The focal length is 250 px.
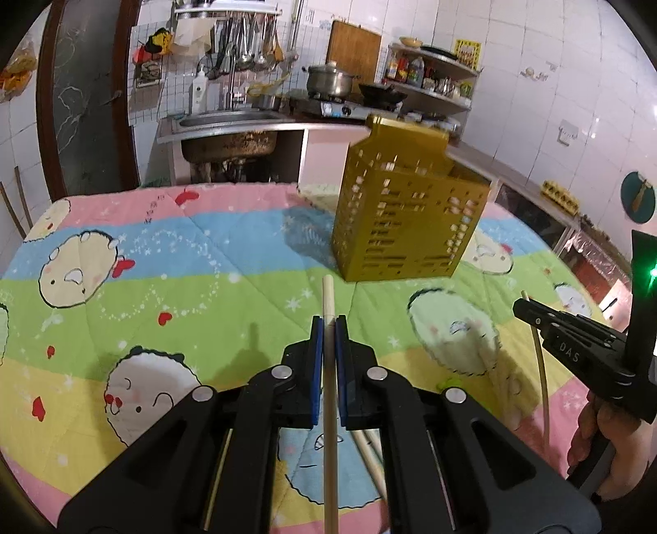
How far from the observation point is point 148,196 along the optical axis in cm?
32.7

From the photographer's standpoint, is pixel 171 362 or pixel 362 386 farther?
pixel 171 362

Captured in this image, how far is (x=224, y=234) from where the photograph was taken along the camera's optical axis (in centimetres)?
28.6

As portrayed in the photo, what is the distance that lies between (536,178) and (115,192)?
9.077ft

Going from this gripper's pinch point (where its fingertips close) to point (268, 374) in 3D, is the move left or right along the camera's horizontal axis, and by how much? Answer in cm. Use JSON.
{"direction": "left", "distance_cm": 1.9}

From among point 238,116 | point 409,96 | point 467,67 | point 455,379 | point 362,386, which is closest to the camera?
point 362,386

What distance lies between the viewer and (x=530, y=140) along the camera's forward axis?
122.6 centimetres

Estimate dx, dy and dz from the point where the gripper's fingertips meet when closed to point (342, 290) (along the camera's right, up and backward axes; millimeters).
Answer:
(14, 6, -124)

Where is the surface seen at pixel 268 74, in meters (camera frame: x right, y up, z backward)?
(-0.343, 1.069, -1.130)

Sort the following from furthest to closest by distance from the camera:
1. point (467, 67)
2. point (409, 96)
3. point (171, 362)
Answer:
point (409, 96) > point (467, 67) > point (171, 362)

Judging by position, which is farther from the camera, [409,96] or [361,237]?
[409,96]

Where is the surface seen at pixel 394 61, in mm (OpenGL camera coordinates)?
(507, 1536, -1451)

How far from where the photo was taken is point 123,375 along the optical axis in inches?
5.42

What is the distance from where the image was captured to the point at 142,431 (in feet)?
0.363

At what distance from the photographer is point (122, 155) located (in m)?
0.968

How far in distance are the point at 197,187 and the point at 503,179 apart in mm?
1423

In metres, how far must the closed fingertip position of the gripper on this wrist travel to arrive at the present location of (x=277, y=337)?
0.087

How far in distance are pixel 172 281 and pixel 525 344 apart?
39.8 cm

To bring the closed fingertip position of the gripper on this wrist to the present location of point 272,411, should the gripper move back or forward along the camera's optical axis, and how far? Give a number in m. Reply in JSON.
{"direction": "back", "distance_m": 0.070}

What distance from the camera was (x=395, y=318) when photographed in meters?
0.232

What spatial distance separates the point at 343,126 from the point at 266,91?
583 millimetres

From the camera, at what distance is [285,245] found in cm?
28.9

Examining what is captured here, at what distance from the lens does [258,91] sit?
1.166m

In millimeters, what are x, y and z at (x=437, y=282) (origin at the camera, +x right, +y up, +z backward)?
(134, -25, -290)

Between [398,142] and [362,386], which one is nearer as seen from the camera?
[362,386]

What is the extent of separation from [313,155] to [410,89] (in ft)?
3.938

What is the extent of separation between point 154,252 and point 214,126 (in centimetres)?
75.2
